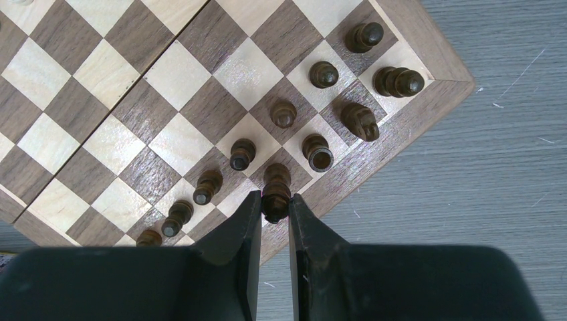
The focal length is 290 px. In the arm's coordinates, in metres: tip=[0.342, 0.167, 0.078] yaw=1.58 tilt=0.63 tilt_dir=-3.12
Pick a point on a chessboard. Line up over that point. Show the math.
Chessboard: at (117, 130)
Where the gripper would land: (274, 199)
Gap right in the picture ≈ -0.099 m
Gap up in the picture ≈ 0.030 m
Picture right, in the arm's axes = (cos(yaw), sin(yaw)) = (cos(1.58), sin(1.58)) = (-0.009, 1.000)
Picture up, in the arm's axes = (-sin(yaw), cos(yaw)) = (-1.000, -0.009)
Move = gap right × picture right + gap up × picture up = -0.099 × (-0.009, 1.000) + 0.030 × (-1.000, -0.009) = (-0.029, -0.099) m
Goal = tip + move = (0.342, 0.167) + (-0.029, -0.099) = (0.313, 0.068) m
Length of the move = √((-0.029)² + (-0.099)²) = 0.103 m
Lined up to begin with (within 0.02 m)? 0.103 ≥ 0.02, so no
